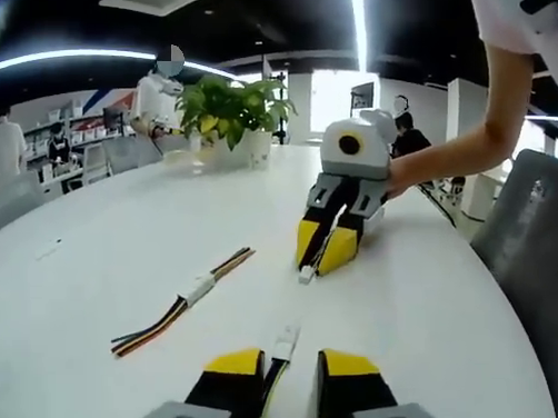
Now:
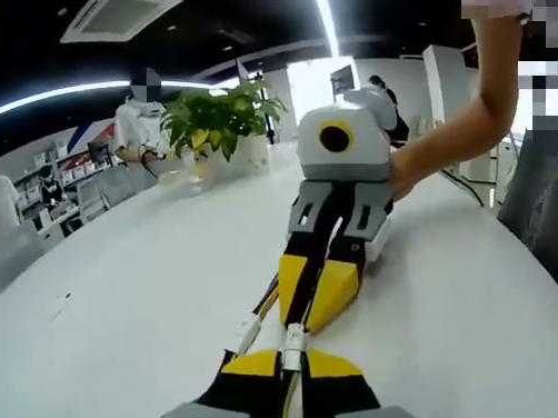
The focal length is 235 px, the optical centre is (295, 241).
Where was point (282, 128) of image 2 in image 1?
[294, 131]
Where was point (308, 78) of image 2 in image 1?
[331, 87]
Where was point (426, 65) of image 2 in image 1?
[448, 97]
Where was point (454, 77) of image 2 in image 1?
[472, 114]
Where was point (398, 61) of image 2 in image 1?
[422, 88]
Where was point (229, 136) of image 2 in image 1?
[237, 127]
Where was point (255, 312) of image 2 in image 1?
[211, 272]
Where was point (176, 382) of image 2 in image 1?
[132, 317]
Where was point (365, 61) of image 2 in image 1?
[389, 82]
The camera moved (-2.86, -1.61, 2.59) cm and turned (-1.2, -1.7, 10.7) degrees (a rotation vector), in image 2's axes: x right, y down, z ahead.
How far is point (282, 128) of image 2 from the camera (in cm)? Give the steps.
Same point in image 1: (294, 131)
Lens distortion: too large to triangulate
Estimated depth ≈ 519.1 cm
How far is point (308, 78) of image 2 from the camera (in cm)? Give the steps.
Same point in image 1: (331, 87)
Lens distortion: too large to triangulate
Estimated depth ≈ 449.6 cm
